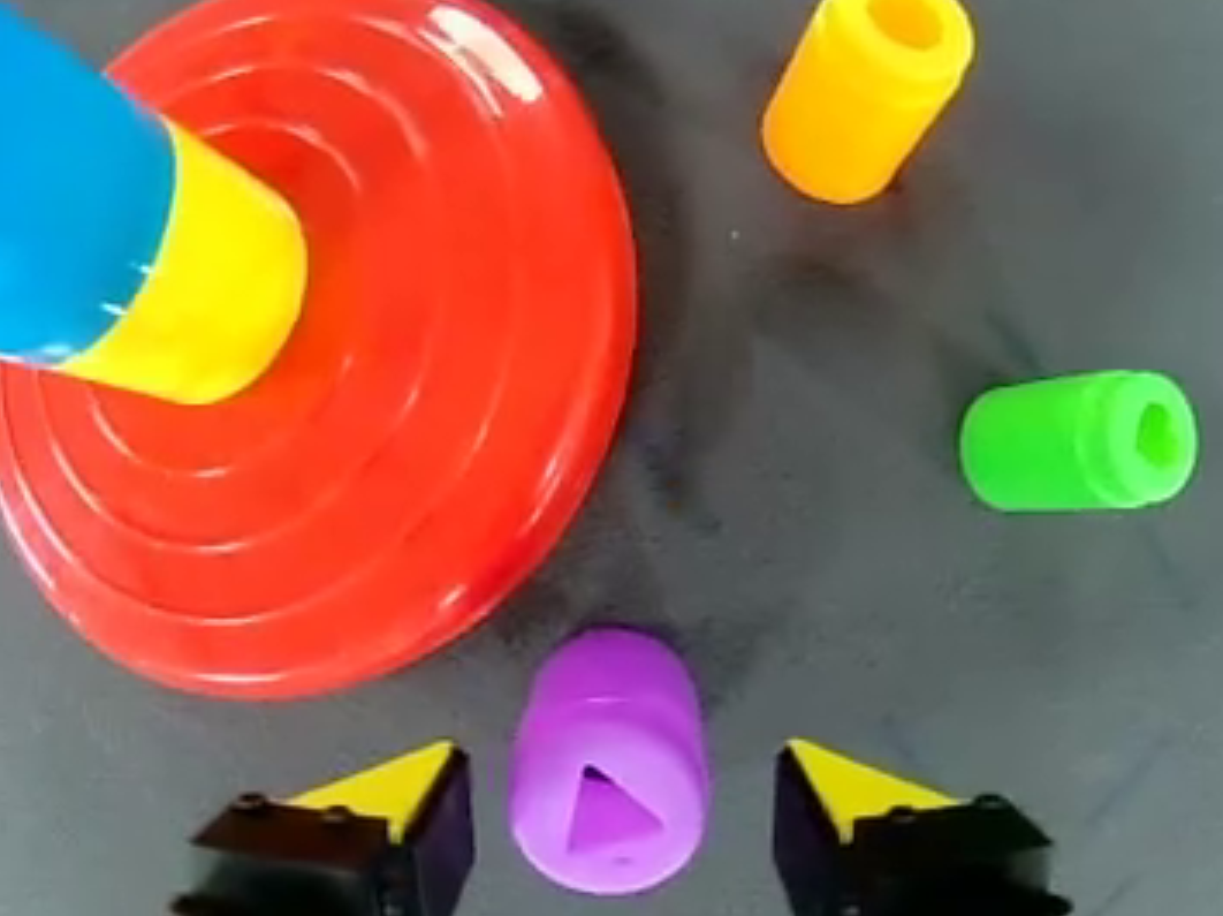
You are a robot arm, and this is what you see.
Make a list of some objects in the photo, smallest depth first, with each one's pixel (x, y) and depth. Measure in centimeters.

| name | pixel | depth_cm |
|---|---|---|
| green plastic cylinder | [1110, 437] | 10.0 |
| purple plastic cylinder | [609, 769] | 10.2 |

